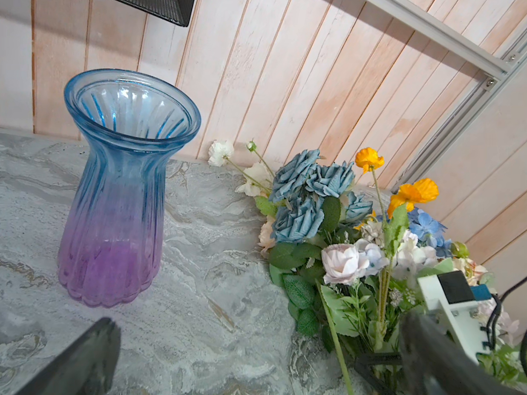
**remaining TCP advance to the blue-purple vase?**
14.6 centimetres

**Is the target, the blue-purple vase, left or right of where the fingers are?**
Left

